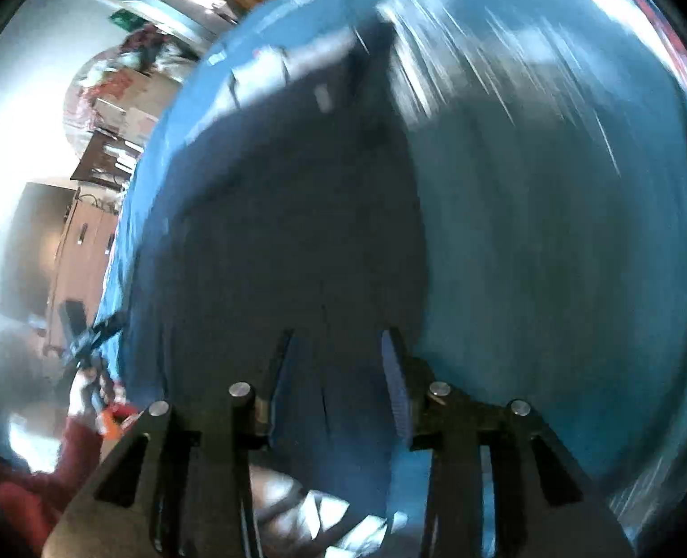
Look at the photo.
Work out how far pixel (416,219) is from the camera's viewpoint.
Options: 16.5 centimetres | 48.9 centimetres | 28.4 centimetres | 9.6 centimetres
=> 16.5 centimetres
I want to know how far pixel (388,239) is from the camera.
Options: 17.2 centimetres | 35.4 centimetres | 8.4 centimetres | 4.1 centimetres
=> 17.2 centimetres
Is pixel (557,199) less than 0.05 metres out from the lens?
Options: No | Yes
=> No
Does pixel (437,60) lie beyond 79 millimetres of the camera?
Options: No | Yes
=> Yes
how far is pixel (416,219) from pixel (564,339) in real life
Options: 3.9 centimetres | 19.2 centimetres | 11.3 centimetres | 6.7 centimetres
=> 11.3 centimetres
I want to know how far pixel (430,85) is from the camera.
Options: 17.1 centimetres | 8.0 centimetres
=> 17.1 centimetres
